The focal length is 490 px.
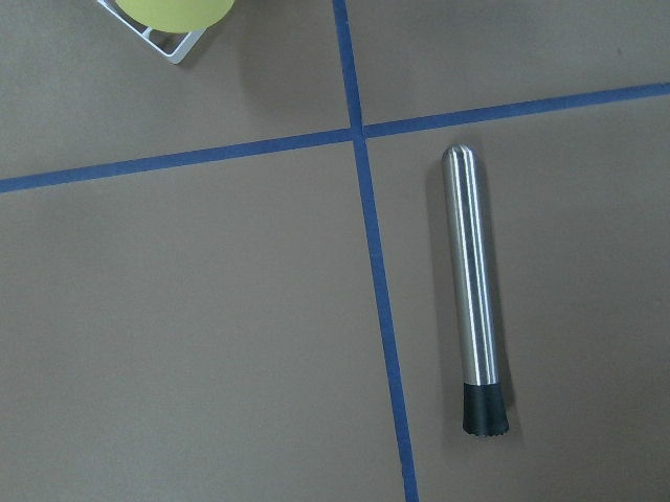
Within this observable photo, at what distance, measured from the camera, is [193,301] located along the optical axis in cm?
37.1

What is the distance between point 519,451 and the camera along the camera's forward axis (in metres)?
0.370

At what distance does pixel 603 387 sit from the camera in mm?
369

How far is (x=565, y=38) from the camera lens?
36.8 centimetres

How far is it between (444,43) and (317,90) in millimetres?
102

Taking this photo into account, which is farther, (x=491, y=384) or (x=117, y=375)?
(x=117, y=375)

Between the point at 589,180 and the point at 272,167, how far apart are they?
240 millimetres

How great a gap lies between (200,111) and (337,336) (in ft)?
0.657

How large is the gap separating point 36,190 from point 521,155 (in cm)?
37.1

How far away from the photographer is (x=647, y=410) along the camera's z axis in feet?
1.211

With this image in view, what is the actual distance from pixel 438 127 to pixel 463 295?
0.128 metres

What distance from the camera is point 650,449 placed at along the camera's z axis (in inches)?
14.54

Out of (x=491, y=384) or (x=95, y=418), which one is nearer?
(x=491, y=384)

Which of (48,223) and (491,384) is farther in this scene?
(48,223)

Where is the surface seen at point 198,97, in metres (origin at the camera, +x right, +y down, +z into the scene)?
(-0.104, -0.119, 0.370)

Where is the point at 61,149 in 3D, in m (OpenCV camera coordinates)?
(-0.209, -0.080, 0.371)

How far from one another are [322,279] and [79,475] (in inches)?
9.49

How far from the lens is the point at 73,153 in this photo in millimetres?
371

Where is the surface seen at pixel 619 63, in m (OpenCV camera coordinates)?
(0.215, -0.145, 0.368)

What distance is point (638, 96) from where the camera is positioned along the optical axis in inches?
14.47

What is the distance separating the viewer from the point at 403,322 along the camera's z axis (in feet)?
1.214
